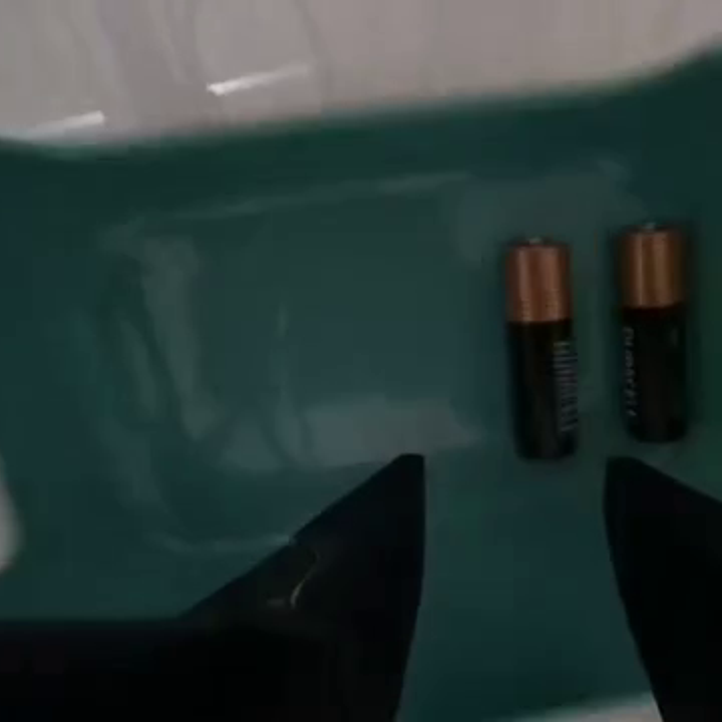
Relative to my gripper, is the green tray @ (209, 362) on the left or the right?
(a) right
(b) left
b
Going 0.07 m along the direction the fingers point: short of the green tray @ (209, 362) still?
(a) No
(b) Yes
a
